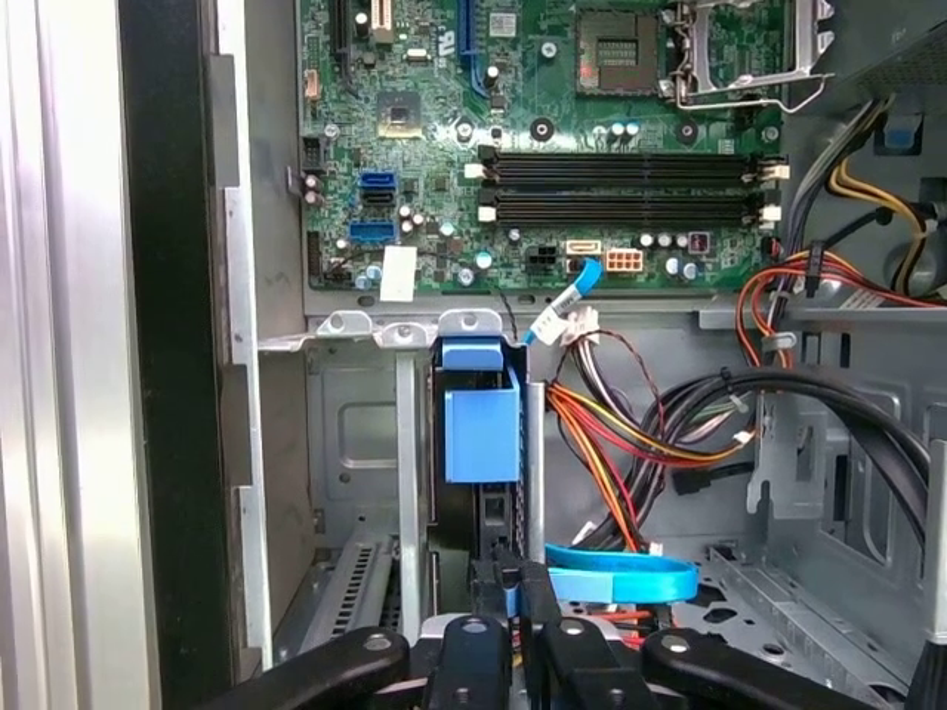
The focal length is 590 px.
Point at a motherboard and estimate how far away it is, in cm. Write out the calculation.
Pixel: (508, 139)
Edge pixels: (302, 146), (779, 146)
Apparent size = 779 − 302 = 477 px
True size ≈ 24.3 cm
Distance = focal length × true size ÷ apparent size = 590 × 24.3 ÷ 477 = 30.1 cm
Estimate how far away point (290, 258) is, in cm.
27.9
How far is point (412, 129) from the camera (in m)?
0.29
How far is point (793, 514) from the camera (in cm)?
27.5
